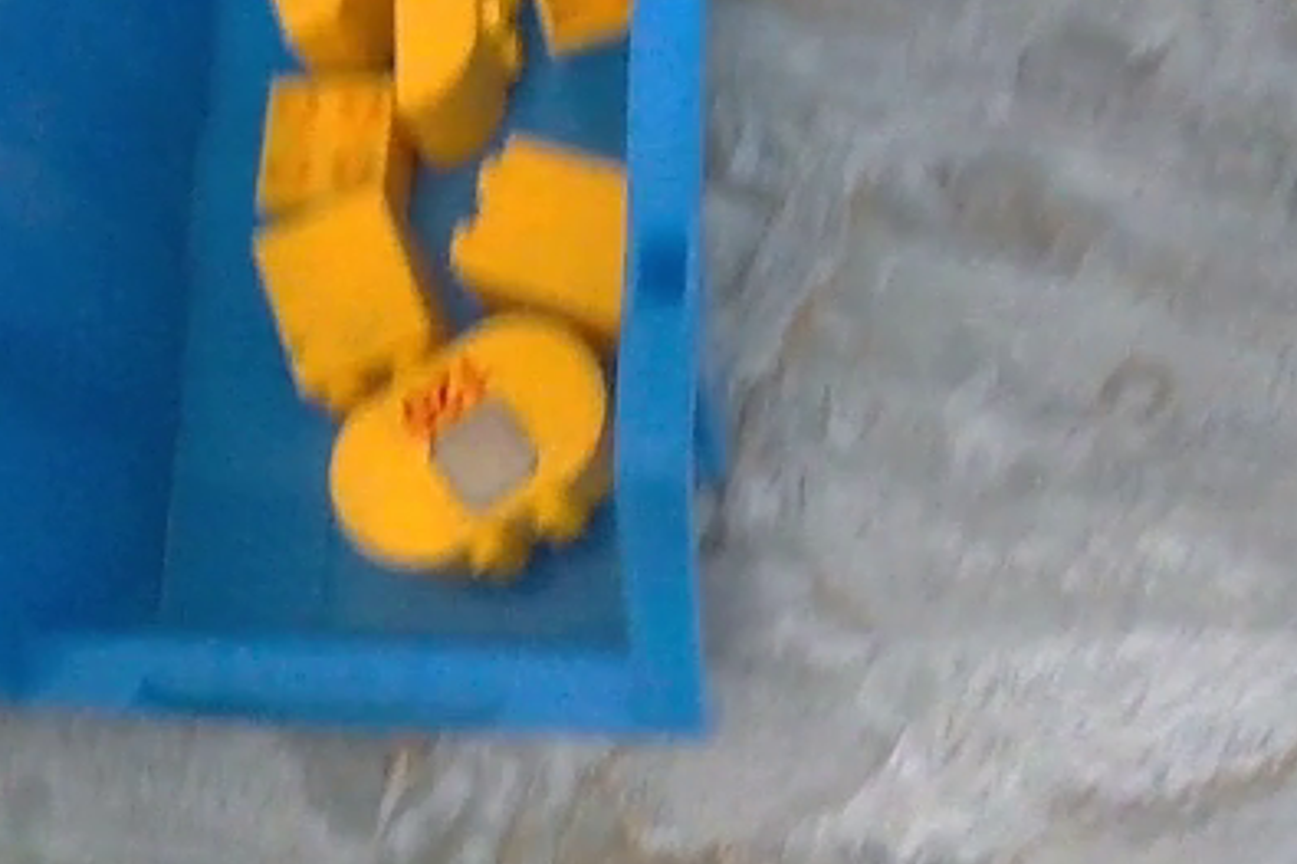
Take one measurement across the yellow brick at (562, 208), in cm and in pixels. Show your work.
Physical size: about 3.5 cm
Edge pixels: (528, 307), (582, 155)
Size in the image = sqrt((582 - 528)^2 + (307 - 155)^2) = 161 px
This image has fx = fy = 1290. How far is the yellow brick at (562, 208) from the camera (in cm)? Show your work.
Depth = focal length * physical size / size in the image = 1290 * 3.5 / 161 = 28.0 cm
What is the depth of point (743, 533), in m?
0.294
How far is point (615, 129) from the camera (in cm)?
30.8
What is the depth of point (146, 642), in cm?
25.6
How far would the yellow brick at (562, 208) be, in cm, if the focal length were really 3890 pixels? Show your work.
Depth = focal length * physical size / size in the image = 3890 * 3.5 / 161 = 84.6 cm
